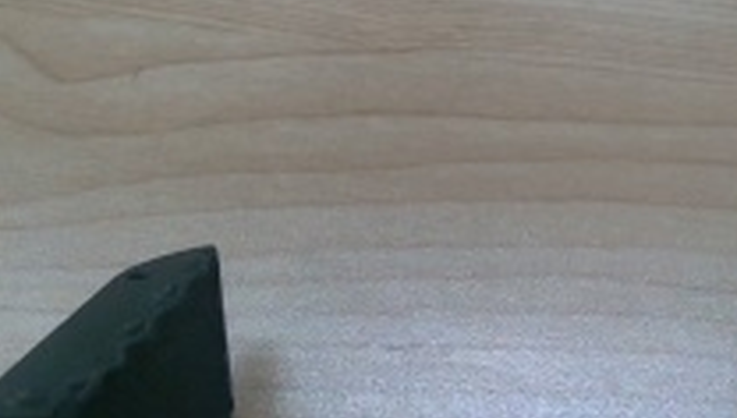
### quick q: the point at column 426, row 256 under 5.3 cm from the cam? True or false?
False.

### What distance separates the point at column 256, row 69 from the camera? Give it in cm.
The point at column 256, row 69 sits about 14 cm away.

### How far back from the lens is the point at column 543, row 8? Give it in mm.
About 140 mm.

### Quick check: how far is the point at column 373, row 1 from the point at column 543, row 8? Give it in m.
Around 0.03 m.

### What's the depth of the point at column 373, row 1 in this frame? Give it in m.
Roughly 0.14 m from the viewpoint.

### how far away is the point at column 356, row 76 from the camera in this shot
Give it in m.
The point at column 356, row 76 sits about 0.14 m away.

